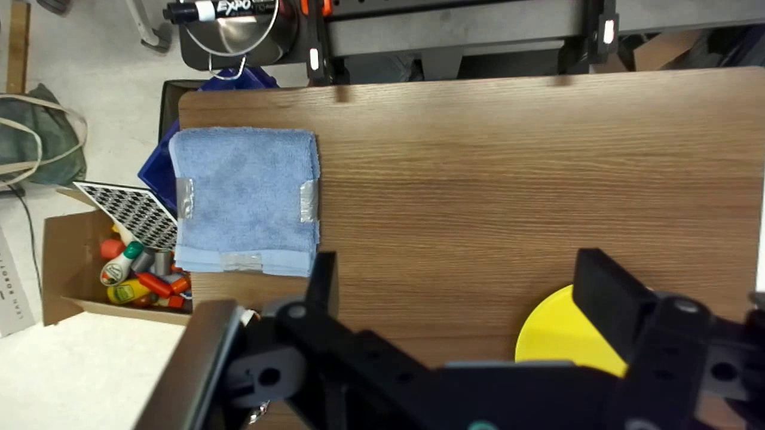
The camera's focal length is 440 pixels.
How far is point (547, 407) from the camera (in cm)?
8.6
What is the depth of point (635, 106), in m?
0.441
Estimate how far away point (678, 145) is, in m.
0.443
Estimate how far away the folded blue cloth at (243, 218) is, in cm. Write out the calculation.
Physical span ≈ 16.5 cm
Edges: (243, 271), (244, 128)
Span in the image = √((244 - 243)² + (271 - 128)²) = 143 px
Depth = focal length × physical span / span in the image = 440 × 16.5 / 143 = 50.8 cm
